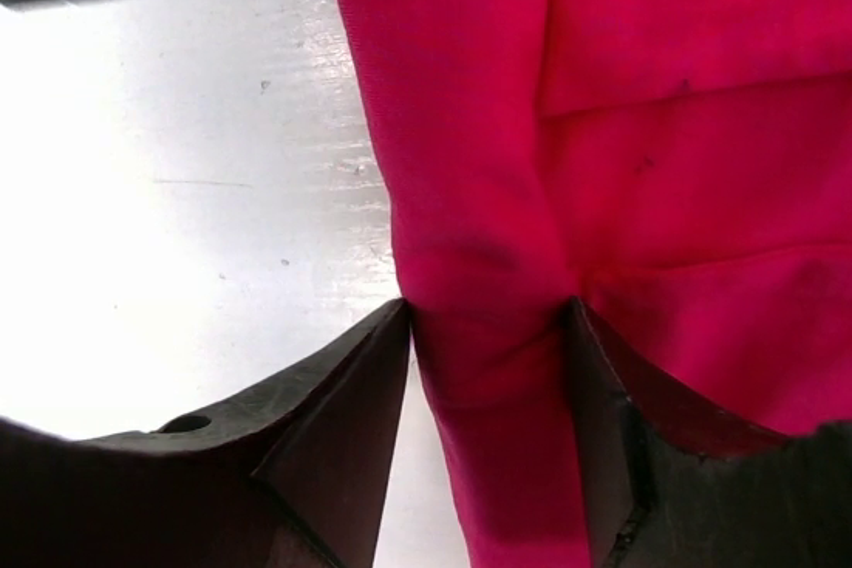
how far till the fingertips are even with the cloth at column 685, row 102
1.0 inches
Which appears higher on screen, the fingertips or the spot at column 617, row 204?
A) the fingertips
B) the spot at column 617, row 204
B
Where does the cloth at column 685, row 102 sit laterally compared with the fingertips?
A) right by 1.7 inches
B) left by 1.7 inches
A
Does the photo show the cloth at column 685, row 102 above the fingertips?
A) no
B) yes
B
